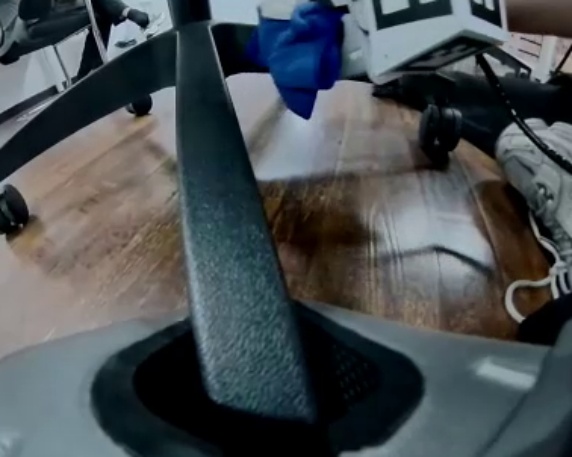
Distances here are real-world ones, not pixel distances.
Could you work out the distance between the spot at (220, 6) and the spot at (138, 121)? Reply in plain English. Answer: Just about 136.4in.
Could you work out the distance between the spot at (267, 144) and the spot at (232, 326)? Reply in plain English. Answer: Just about 11.2in.
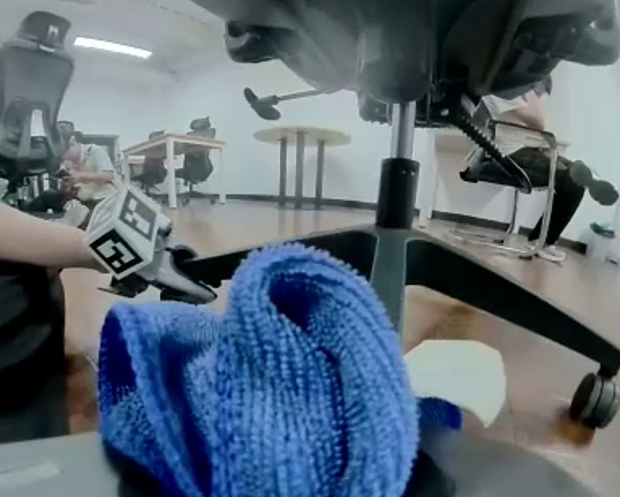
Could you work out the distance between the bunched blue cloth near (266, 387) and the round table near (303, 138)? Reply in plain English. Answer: Just about 104.7in.
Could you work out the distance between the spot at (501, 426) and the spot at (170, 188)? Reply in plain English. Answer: Just about 111.0in.
